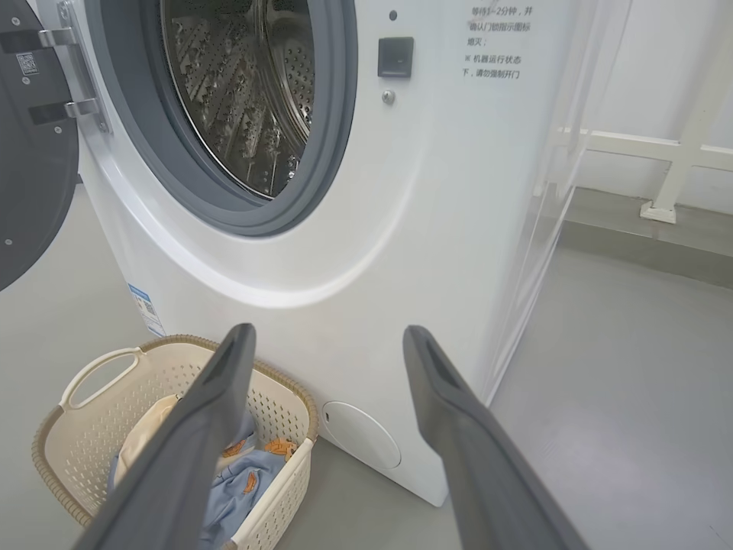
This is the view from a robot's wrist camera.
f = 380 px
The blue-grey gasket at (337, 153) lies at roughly 0.307m from the camera.
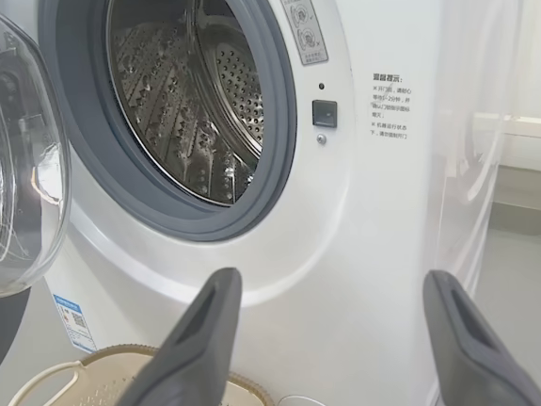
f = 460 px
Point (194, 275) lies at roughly 0.581m from the camera.
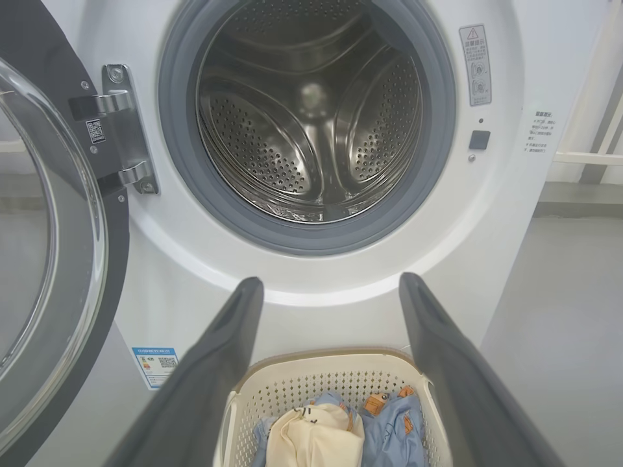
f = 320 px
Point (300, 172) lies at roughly 0.751m from the camera.
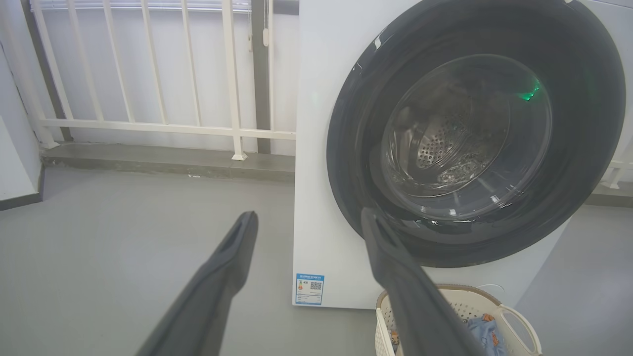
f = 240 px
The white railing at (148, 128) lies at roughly 1.257m from the camera.
